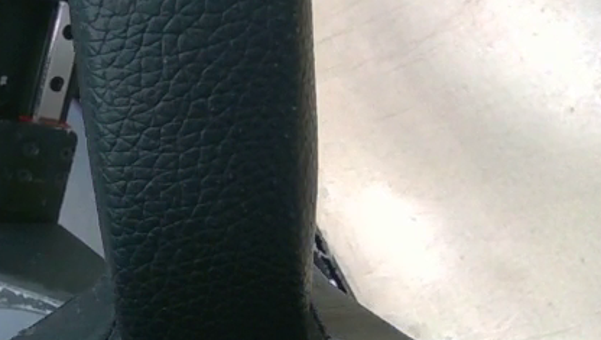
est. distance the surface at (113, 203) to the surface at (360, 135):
0.401 meters.
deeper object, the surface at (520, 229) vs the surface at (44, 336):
The surface at (520, 229).
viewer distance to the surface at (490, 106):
0.420 meters.
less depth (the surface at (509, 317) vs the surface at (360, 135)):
The surface at (509, 317).
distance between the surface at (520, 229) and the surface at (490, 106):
0.080 meters.
